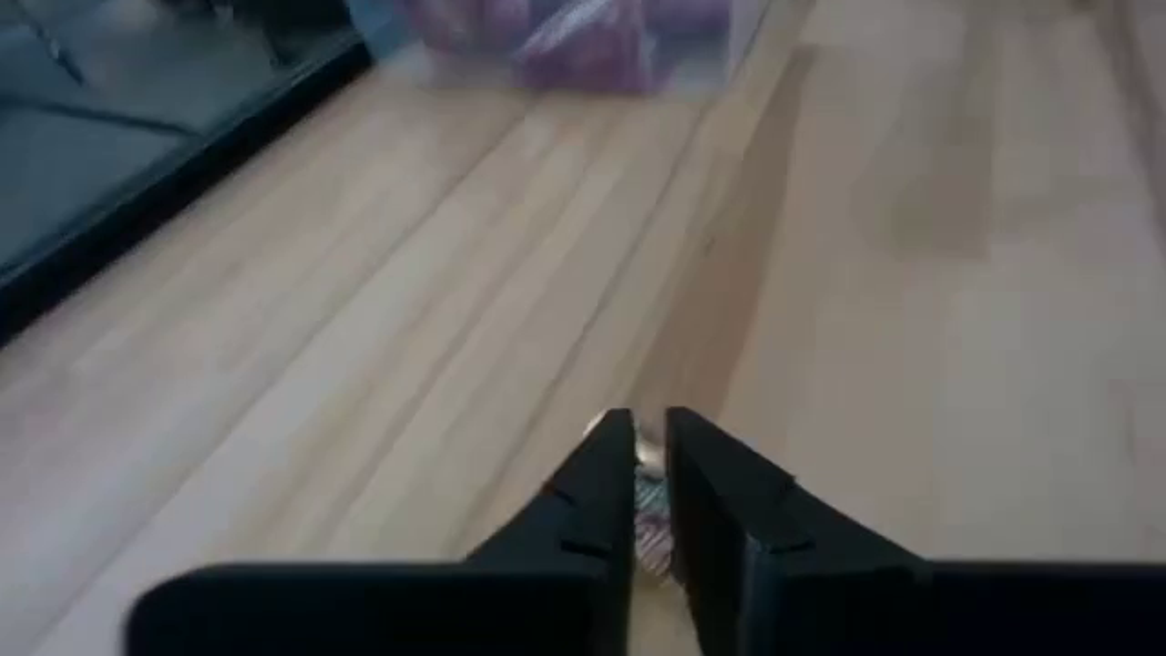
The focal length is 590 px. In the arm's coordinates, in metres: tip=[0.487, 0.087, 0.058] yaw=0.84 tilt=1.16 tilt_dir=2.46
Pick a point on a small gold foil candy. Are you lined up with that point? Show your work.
Small gold foil candy: at (651, 520)
Spot straight below the gripper: (650, 558)
Error right in the picture ≈ 0.000 m
Error up in the picture ≈ 0.007 m
Picture right, in the arm's axes = (cos(yaw), sin(yaw)) = (cos(0.84), sin(0.84)) = (0.667, 0.745)
Picture up, in the arm's axes = (-sin(yaw), cos(yaw)) = (-0.745, 0.667)
Move = error right * picture right + error up * picture up = 0.000 * (0.667, 0.745) + 0.007 * (-0.745, 0.667) = (-0.005, 0.005) m
Goal = tip + move = (0.487, 0.087) + (-0.005, 0.005) = (0.482, 0.092) m
Length of the move = sqrt((-0.005)^2 + 0.005^2) = 0.007 m
Lined up (within 0.02 m)? 0.007 < 0.02, so yes
